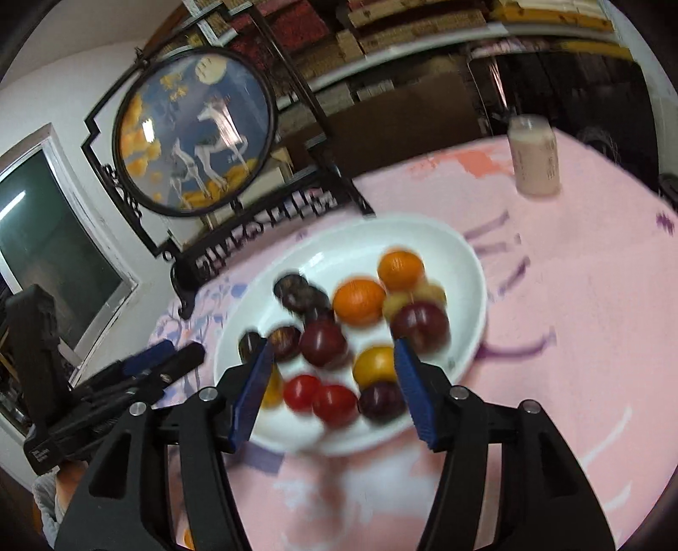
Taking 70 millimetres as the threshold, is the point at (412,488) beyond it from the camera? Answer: yep
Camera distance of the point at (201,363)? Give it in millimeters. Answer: 160
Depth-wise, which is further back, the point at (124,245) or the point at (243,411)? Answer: point at (124,245)
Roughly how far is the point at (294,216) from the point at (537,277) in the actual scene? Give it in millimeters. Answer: 380
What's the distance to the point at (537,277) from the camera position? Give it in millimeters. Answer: 168
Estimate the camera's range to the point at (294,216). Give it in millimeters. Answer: 444
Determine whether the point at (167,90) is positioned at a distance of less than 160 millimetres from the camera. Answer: nope
